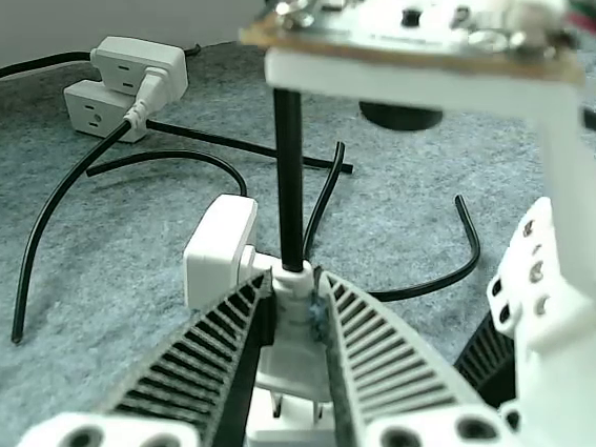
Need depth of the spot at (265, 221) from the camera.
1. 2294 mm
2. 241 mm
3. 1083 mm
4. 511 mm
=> 2
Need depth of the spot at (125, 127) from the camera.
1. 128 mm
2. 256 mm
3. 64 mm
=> 2
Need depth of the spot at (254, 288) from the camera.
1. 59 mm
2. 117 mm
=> 2
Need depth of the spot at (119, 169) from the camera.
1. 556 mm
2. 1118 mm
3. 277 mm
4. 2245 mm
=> 3
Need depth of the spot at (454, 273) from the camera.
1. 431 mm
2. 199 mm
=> 2
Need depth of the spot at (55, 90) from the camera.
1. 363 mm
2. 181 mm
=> 1
